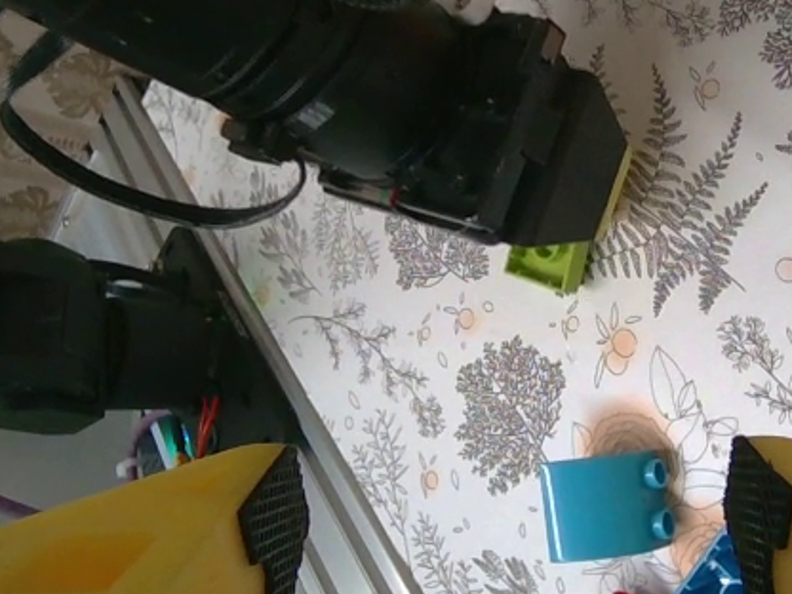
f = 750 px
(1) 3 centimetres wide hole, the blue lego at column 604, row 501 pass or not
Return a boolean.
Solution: false
